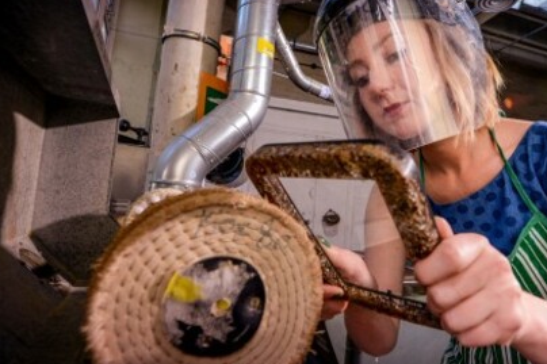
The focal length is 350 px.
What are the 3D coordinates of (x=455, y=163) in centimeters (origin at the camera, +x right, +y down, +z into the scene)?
(63, -7, 112)

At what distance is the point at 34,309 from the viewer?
139cm

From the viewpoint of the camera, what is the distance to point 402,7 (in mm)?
1112

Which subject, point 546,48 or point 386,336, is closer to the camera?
point 386,336

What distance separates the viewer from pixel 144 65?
500cm

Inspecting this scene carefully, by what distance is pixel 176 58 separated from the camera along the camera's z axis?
2.63 m

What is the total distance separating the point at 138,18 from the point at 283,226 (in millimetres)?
5385

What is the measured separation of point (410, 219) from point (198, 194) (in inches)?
12.5

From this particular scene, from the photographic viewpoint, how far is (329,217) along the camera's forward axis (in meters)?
5.61

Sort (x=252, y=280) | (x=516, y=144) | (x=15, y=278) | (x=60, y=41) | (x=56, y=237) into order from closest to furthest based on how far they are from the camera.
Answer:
(x=252, y=280)
(x=516, y=144)
(x=60, y=41)
(x=15, y=278)
(x=56, y=237)

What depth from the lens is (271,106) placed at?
18.9 ft

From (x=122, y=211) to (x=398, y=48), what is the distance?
2.73 m

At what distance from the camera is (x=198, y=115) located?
2728 millimetres

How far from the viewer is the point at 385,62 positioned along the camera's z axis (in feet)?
3.52

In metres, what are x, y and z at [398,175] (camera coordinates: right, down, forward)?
(0.17, -0.01, 0.45)

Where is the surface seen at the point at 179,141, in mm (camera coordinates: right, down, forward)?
(-535, -248, 2212)

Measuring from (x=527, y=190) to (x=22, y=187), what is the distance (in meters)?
2.04

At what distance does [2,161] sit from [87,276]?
0.66 metres

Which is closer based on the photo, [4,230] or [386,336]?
[386,336]

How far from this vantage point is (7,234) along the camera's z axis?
5.51 ft

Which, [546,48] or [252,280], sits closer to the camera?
[252,280]

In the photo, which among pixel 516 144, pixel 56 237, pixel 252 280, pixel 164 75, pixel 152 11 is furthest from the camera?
pixel 152 11

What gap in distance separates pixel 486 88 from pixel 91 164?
1949 mm
